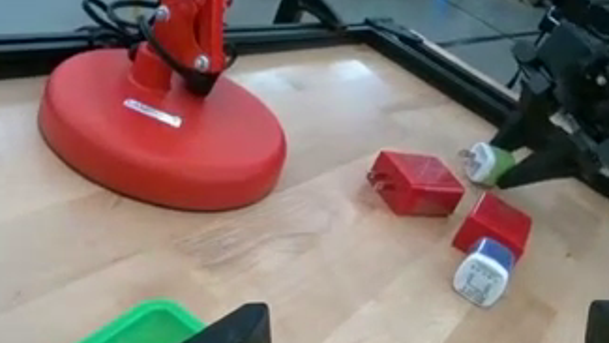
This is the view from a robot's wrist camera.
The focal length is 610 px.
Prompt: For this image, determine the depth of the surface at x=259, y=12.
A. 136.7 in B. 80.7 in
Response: A.

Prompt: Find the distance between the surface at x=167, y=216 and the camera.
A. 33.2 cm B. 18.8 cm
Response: A.

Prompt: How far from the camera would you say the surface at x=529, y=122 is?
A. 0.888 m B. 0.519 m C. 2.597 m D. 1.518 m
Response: B.

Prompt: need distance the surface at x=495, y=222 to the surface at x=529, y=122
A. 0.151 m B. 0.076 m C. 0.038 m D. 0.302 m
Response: A.

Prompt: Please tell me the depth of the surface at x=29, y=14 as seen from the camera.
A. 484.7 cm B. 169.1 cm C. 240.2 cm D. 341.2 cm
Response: C.

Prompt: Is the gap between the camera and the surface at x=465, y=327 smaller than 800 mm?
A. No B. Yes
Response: B.

